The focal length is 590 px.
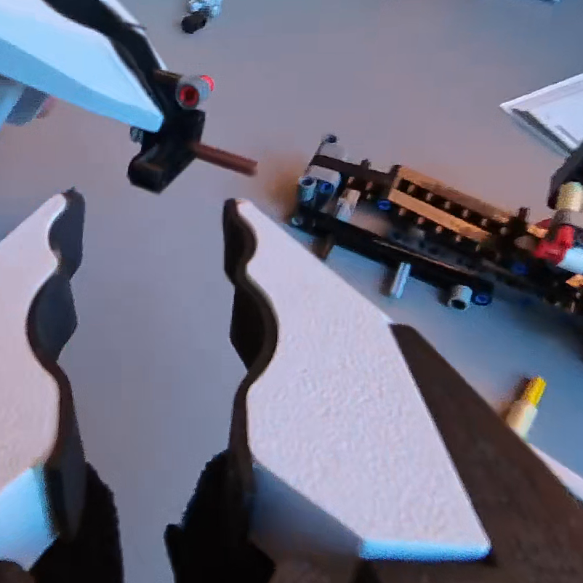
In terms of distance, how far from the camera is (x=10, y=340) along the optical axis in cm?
8.3

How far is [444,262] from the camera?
0.264m

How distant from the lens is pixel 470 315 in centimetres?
26.1

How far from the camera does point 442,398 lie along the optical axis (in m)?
0.088

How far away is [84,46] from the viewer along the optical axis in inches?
5.69

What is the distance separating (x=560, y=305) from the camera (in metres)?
0.265

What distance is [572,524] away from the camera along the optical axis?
75mm

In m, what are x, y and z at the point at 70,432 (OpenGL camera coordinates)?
(-0.029, -0.018, -0.073)

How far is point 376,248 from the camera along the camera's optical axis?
26.0 centimetres

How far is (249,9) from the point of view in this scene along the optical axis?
1.187ft
